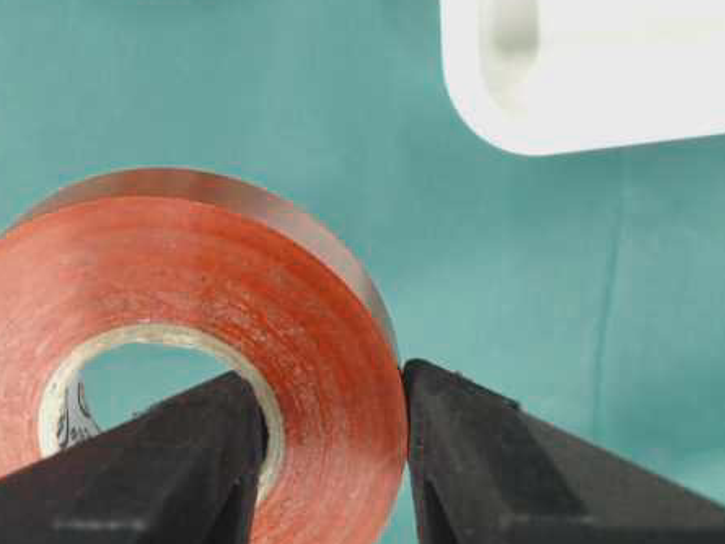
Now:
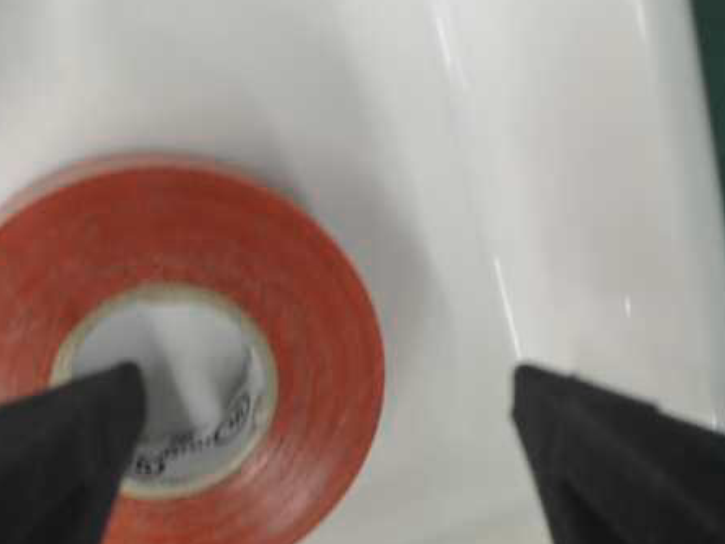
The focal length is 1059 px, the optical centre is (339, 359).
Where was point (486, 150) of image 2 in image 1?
out of view
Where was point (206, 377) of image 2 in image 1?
out of view
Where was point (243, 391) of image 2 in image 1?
out of view
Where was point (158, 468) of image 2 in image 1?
out of view
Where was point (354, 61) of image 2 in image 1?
out of view
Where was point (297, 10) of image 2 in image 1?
out of view
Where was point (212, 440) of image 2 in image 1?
out of view
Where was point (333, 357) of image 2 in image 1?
out of view
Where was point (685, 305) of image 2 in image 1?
out of view
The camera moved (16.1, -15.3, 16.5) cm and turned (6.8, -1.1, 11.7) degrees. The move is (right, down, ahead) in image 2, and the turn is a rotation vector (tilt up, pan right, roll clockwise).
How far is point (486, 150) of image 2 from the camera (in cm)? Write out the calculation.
Match in image 1: out of view, so can't triangulate
Estimated depth ≈ 19.3 cm
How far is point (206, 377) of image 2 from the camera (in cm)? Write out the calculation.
Match in image 1: out of view, so can't triangulate
Estimated depth ≈ 19.1 cm
